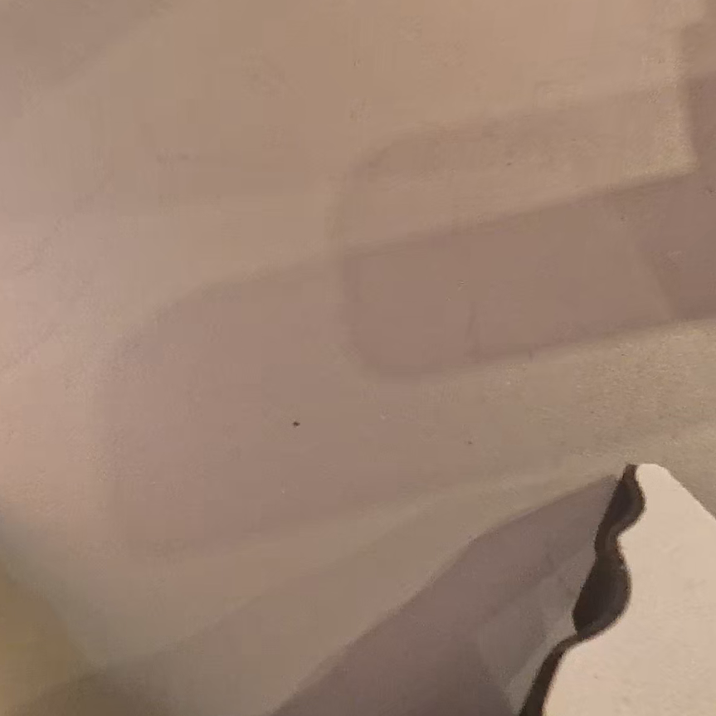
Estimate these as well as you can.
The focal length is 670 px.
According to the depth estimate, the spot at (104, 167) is 14.2 cm from the camera.
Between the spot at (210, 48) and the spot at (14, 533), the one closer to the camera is the spot at (14, 533).
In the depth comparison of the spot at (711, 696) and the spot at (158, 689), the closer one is the spot at (711, 696).
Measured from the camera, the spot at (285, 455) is 13.2 cm away.
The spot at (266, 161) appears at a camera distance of 14.7 cm.
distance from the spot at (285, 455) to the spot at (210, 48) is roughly 8.7 cm
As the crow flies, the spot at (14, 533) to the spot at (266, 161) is 9.2 cm.
